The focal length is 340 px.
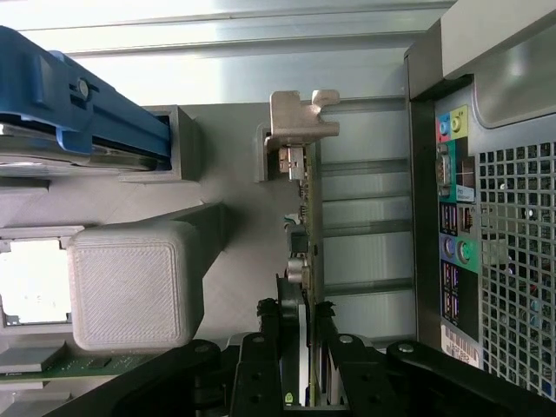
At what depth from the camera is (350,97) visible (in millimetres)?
216

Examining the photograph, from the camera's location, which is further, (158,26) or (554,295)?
(158,26)

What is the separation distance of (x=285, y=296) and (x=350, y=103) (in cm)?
13.3

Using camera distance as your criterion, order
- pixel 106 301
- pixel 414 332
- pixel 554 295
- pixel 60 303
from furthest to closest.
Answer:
1. pixel 414 332
2. pixel 60 303
3. pixel 554 295
4. pixel 106 301

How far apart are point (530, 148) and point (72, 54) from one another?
0.252 meters

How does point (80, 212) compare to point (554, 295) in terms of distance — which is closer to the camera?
point (554, 295)

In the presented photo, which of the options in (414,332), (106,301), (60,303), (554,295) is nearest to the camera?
(106,301)

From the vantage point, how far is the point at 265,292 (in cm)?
22.2

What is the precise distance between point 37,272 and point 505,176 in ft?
0.830

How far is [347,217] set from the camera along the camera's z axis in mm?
225

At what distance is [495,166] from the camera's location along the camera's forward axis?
0.154 m

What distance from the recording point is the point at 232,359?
0.102 m

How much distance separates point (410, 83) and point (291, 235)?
122 millimetres

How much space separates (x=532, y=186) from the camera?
0.439 ft

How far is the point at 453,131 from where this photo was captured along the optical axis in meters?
0.185

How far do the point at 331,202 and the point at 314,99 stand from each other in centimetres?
13.8

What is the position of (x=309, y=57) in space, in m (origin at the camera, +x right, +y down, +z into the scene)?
(0.021, -0.098, 0.215)

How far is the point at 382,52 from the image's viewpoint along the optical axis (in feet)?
0.704

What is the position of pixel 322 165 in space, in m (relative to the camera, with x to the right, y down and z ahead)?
(0.030, -0.031, 0.222)

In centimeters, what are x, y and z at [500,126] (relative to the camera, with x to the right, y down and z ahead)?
(9.9, -3.8, 15.0)

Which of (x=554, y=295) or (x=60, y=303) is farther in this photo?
(x=60, y=303)

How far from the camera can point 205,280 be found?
0.723 feet

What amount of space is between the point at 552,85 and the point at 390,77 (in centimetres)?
10.2
